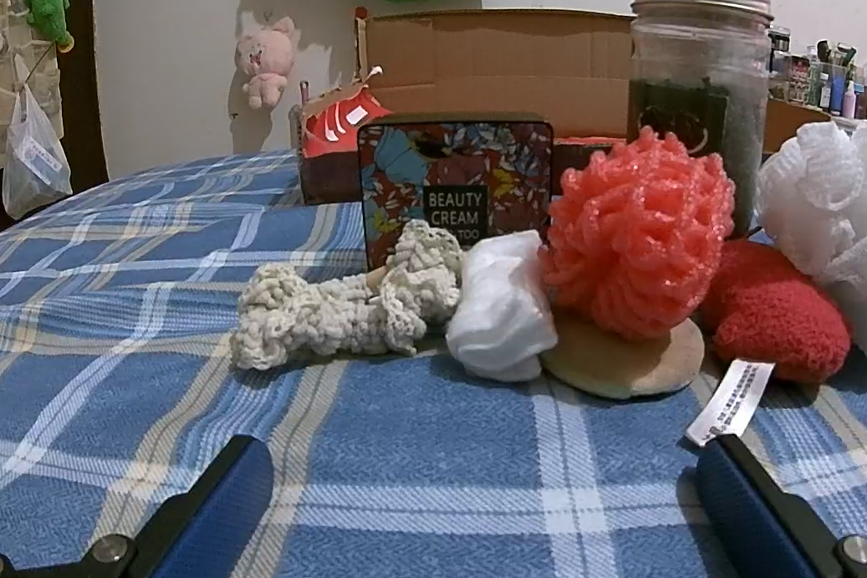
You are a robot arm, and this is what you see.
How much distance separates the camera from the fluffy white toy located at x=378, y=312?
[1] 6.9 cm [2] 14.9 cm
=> 2
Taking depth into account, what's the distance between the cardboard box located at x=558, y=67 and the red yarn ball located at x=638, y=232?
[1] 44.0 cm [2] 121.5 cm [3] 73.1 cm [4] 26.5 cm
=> 1
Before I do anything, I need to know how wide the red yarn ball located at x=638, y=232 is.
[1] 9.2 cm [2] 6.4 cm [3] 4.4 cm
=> 3
